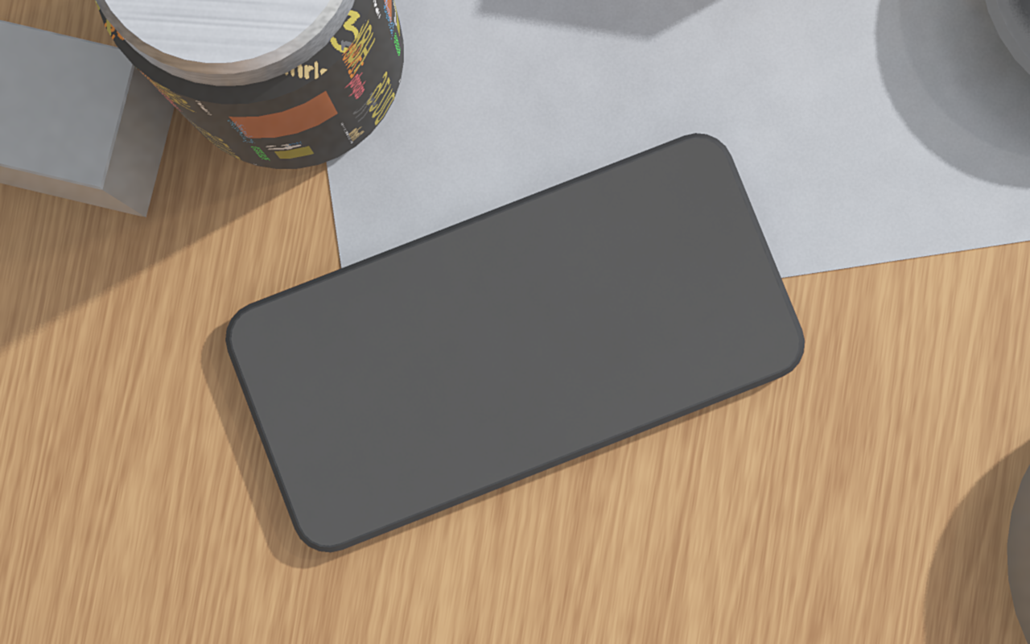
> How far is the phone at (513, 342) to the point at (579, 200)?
approx. 1.7 inches
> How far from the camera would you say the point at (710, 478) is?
approx. 17.4 inches
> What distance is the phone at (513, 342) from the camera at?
approx. 17.2 inches
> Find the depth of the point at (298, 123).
approx. 15.4 inches
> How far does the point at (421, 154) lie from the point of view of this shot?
approx. 17.7 inches
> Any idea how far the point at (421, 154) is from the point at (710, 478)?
approx. 4.9 inches
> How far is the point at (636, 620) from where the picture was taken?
approx. 17.3 inches
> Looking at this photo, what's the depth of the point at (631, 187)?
approx. 17.4 inches
